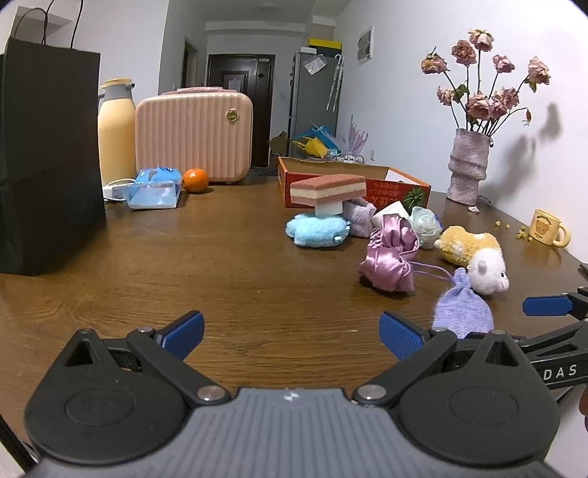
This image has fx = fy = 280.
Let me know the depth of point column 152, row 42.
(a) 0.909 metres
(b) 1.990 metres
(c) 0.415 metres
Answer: b
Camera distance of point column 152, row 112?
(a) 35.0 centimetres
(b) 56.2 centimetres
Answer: b
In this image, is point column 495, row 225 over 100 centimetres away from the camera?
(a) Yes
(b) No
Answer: b
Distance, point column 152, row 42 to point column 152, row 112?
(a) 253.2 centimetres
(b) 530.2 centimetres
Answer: a
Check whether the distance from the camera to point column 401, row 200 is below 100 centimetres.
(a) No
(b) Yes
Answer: b
